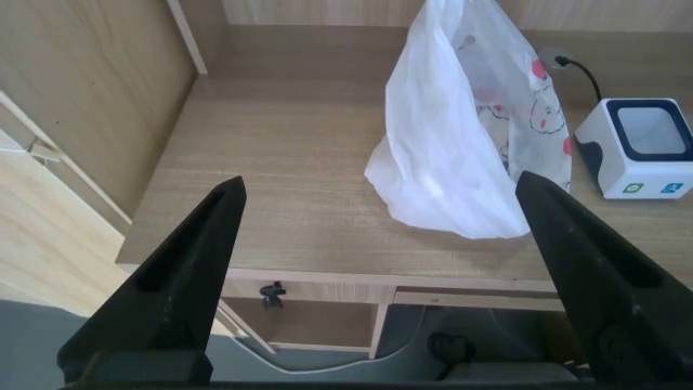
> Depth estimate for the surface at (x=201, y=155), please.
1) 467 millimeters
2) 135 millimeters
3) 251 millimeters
1)
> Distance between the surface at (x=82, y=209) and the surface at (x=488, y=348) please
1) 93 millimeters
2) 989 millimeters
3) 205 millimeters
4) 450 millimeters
2)
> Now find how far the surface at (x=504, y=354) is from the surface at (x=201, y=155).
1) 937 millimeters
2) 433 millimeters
1)
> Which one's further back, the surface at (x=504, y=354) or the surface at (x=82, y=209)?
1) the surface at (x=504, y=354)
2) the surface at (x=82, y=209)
1)
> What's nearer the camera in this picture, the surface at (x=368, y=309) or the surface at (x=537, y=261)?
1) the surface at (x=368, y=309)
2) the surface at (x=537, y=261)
2)
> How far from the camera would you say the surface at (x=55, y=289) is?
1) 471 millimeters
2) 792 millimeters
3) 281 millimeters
2)
